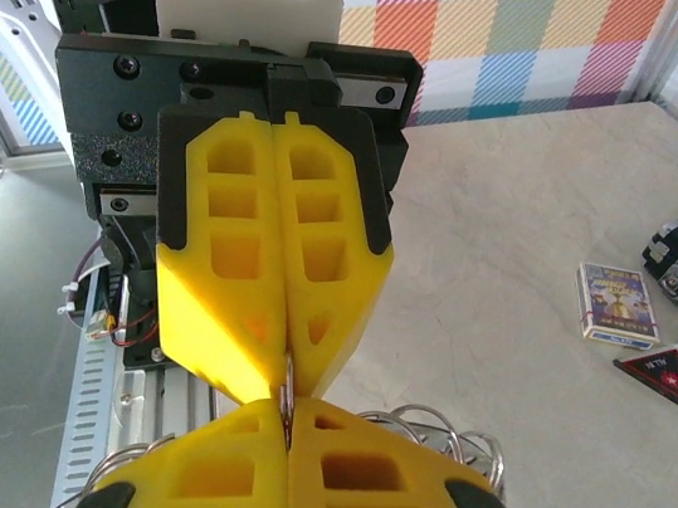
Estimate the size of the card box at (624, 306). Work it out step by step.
Physical size: about 6.6 cm
Edges: (580, 306), (650, 306)
Size in the image = 650 - 580 = 70 px
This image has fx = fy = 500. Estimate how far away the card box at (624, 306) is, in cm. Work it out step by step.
Depth = focal length * physical size / size in the image = 500 * 6.6 / 70 = 47.1 cm
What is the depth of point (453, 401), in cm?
44.1
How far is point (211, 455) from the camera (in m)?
0.072
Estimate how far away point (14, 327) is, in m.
0.517
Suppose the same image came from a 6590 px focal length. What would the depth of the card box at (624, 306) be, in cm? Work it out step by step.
Depth = focal length * physical size / size in the image = 6590 * 6.6 / 70 = 621.3 cm
